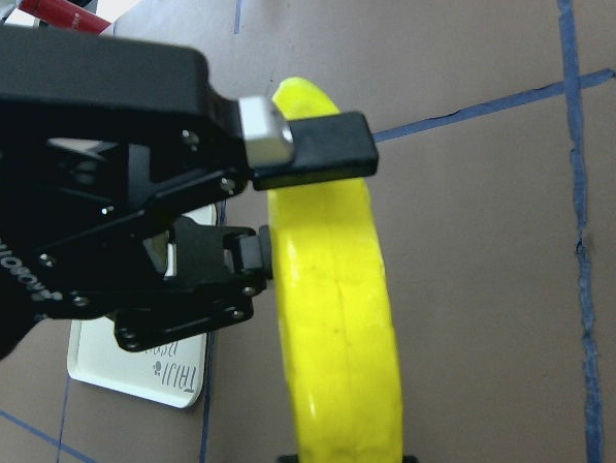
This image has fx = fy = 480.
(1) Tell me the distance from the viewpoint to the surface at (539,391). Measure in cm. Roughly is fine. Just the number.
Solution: 32
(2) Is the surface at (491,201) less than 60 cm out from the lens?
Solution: Yes
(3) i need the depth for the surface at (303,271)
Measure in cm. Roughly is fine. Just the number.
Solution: 14
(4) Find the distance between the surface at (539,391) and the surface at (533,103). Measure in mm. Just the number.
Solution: 206
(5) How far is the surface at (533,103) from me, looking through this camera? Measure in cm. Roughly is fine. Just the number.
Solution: 36
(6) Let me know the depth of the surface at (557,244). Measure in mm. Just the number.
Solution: 330
